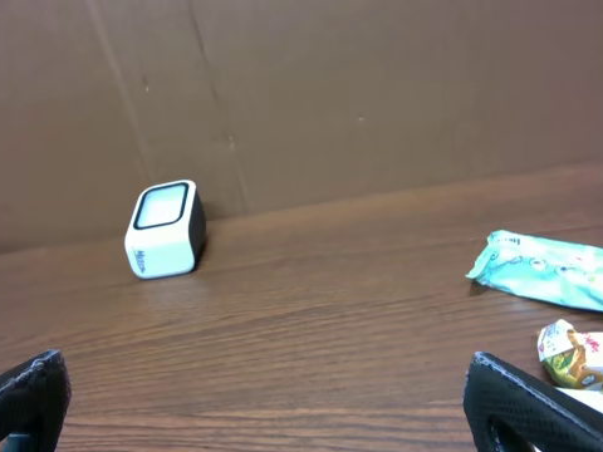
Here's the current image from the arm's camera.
Prompt: Is the teal packet at pixel (574, 275) positioned less than 19 cm from the arm's fingertips? Write 1 for yes and 0 for no.
Response: 0

